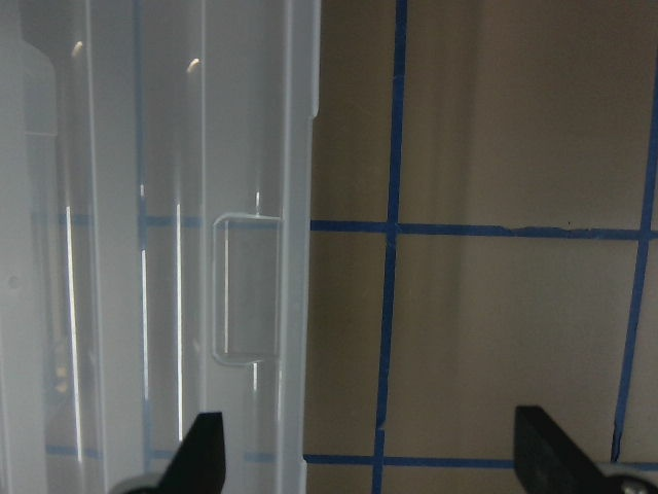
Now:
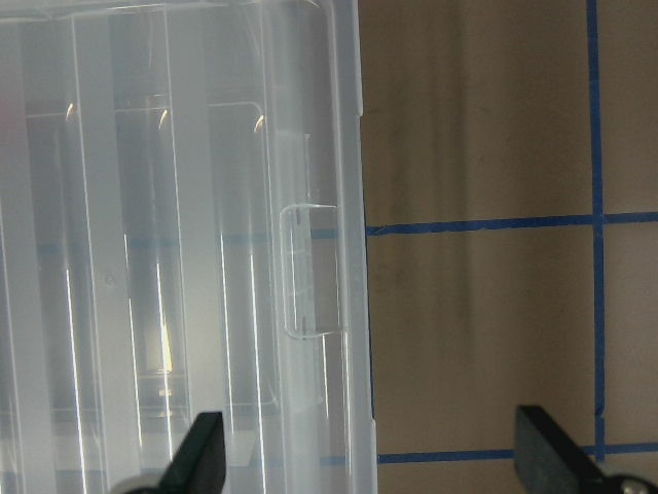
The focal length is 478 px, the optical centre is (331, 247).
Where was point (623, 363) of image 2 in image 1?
[409, 378]
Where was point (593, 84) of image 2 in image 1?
[397, 79]
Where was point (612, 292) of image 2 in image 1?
[402, 305]
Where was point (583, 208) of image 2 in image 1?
[377, 214]
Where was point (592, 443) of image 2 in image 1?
[373, 454]
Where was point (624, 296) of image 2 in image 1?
[414, 310]
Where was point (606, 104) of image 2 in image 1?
[409, 103]
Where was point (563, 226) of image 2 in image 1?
[355, 232]
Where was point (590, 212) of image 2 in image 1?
[384, 219]
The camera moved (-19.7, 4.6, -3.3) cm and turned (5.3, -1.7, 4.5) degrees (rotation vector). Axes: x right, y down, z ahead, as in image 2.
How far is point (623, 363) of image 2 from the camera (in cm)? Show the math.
In image 1: (409, 378)
Lens distortion: small
Corrected for the turn = (409, 378) rotated by (-5.3, 1.7, -4.5) degrees = (438, 420)
Disparity in x = 438 - 623 = -185 px
Pixels from centre = 438 - 331 = 107 px
Depth = (focal length * move right - pixels from centre * move ahead) / disparity = (478 * (-19.7) - 107 * (-3.3)) / (-185) = (-9416.6 - (-353.1)) / (-185) = -9063.5 / (-185) = 49.0 cm
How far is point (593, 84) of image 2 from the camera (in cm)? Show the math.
In image 1: (397, 79)
Lens distortion: small
Corrected for the turn = (397, 79) rotated by (-5.3, 1.7, -4.5) degrees = (398, 122)
Disparity in x = 398 - 593 = -195 px
Pixels from centre = 398 - 331 = 67 px
Depth = (focal length * move right - pixels from centre * move ahead) / disparity = (478 * (-19.7) - 67 * (-3.3)) / (-195) = (-9416.6 - (-221.1)) / (-195) = -9195.5 / (-195) = 47.2 cm
